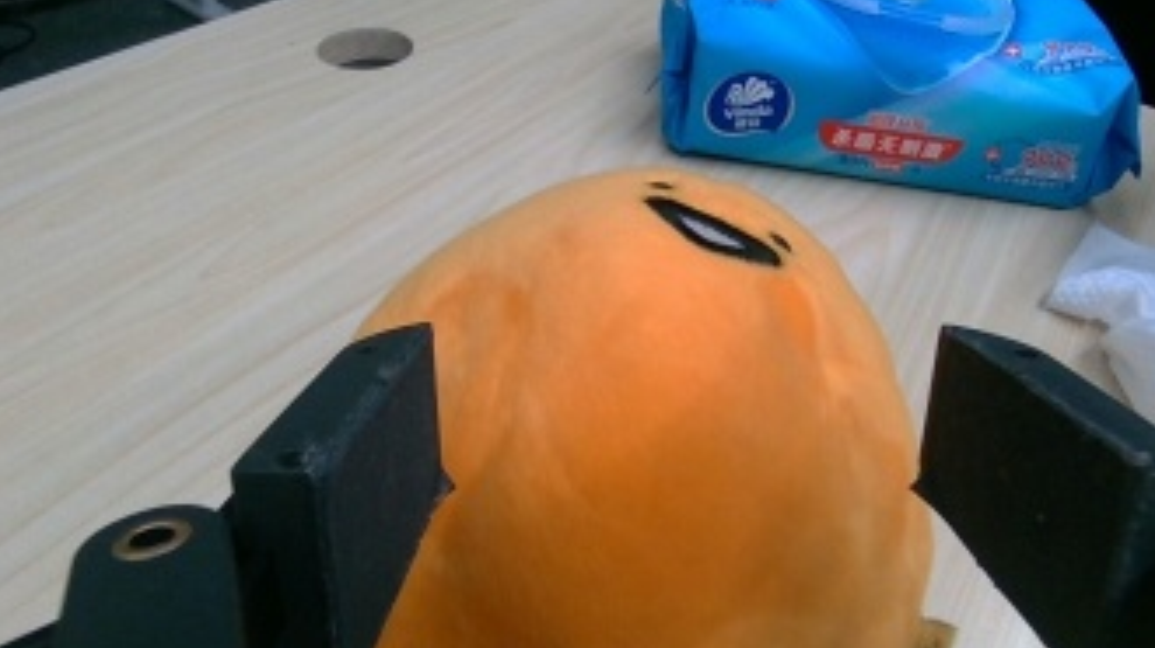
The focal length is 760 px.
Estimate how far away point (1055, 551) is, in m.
0.078
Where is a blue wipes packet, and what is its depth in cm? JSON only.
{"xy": [876, 64], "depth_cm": 30.9}
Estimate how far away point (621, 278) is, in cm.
12.5
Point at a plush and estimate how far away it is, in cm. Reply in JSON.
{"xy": [663, 586], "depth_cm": 10.8}
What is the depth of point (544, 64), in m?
0.403
